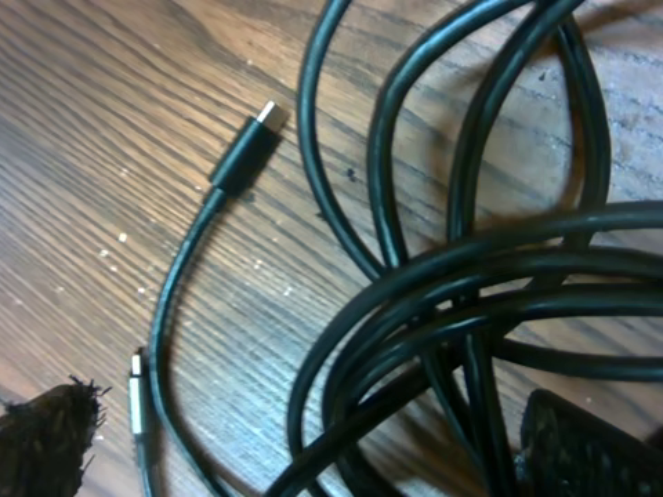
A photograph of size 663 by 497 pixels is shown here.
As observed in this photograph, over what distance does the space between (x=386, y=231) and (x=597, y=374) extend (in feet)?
0.194

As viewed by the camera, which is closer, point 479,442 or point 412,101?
point 479,442

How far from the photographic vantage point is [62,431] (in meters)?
0.080

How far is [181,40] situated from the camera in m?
0.142

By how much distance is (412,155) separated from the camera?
0.125m

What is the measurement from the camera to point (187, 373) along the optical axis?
156mm

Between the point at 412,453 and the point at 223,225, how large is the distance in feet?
0.298

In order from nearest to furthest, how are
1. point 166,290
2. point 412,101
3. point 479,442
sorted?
1. point 479,442
2. point 412,101
3. point 166,290

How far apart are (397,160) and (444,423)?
7.6cm

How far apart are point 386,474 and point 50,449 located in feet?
0.315

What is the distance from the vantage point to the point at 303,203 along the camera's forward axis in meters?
0.136

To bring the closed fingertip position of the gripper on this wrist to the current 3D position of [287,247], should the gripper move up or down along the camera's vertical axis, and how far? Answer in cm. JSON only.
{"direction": "up", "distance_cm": 3.5}

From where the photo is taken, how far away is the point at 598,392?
0.386ft

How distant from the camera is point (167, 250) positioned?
15.2 centimetres

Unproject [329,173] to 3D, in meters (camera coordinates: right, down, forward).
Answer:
(-0.001, -0.022, 0.133)

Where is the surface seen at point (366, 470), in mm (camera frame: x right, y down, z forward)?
(10, 66, 133)

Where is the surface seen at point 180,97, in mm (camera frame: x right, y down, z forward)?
(-50, -50, 144)

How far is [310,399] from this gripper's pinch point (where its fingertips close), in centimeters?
4.7

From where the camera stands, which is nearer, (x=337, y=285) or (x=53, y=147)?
(x=337, y=285)

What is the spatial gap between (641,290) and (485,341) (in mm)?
31

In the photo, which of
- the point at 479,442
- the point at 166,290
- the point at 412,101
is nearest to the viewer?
the point at 479,442

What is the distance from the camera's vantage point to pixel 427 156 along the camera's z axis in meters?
0.124

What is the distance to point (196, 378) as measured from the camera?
0.508 feet

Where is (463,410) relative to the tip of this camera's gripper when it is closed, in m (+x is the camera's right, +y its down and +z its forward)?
(0.036, 0.005, 0.014)

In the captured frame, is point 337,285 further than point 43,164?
No

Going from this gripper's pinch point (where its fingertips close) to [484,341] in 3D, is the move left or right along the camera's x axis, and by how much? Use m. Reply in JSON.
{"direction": "right", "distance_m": 0.037}

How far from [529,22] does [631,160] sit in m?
0.041
